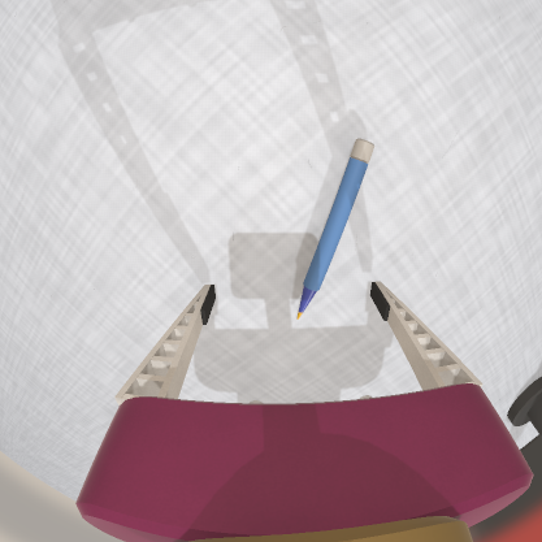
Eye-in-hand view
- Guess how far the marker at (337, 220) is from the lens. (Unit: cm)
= 15.6
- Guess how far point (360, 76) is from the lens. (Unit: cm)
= 13.1
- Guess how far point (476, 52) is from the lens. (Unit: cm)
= 11.7
